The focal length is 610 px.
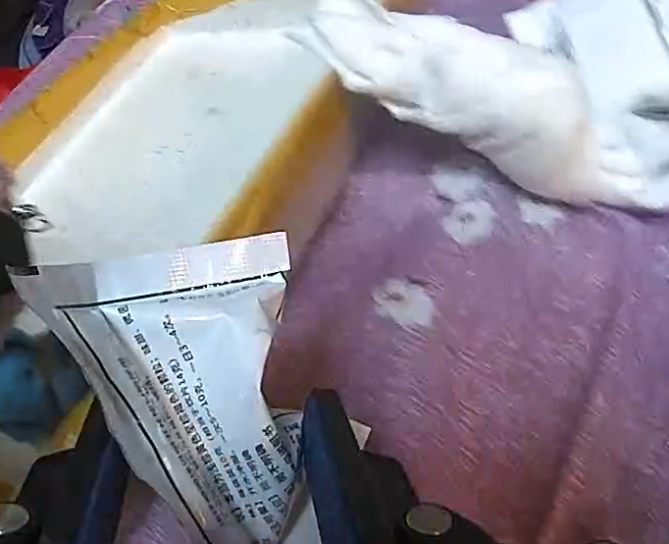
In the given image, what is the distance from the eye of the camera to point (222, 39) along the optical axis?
0.334 m

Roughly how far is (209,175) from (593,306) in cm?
16.6

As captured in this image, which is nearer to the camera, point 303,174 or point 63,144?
point 303,174

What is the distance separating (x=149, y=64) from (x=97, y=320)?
289 mm

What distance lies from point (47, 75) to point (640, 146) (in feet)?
1.217

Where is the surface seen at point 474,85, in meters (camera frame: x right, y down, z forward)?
(0.045, -0.056, 0.178)

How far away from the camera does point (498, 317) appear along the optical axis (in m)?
0.179

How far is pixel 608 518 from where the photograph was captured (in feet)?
0.429

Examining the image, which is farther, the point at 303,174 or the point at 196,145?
the point at 196,145

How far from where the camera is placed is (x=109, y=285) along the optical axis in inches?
3.98

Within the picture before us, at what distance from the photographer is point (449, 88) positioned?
18.2 cm

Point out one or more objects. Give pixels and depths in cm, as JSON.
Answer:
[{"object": "white printed pouch", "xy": [200, 370], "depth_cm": 10.7}]

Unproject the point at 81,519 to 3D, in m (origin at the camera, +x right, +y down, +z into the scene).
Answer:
(-0.033, 0.035, 0.073)

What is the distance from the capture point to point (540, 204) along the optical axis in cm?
19.8

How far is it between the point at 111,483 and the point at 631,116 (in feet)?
0.617

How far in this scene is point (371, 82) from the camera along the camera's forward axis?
0.195m

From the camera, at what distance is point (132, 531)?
15.9 cm

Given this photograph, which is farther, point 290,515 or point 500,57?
point 500,57
